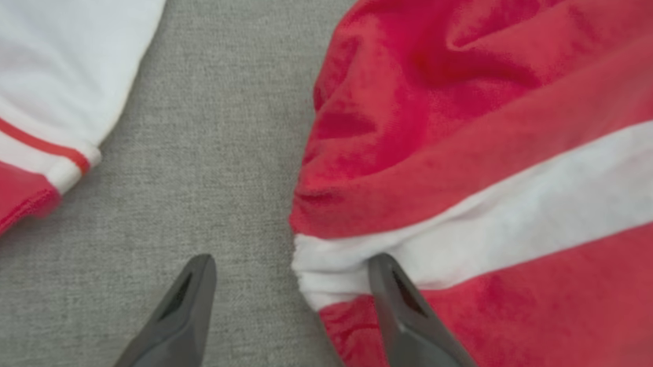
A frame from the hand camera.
> In this photo, does point (31, 337) lie less than 54 millimeters from the point the shot was taken from? True or false?
False
> nearer the camera? point (427, 362) or point (601, 208)
Point (427, 362)
> Need depth of point (535, 258) from the camera.
109 millimeters
> What is the depth value of point (453, 10)?
110 millimeters
> Which is nearest the camera out of point (308, 39) and point (95, 130)?
Point (95, 130)
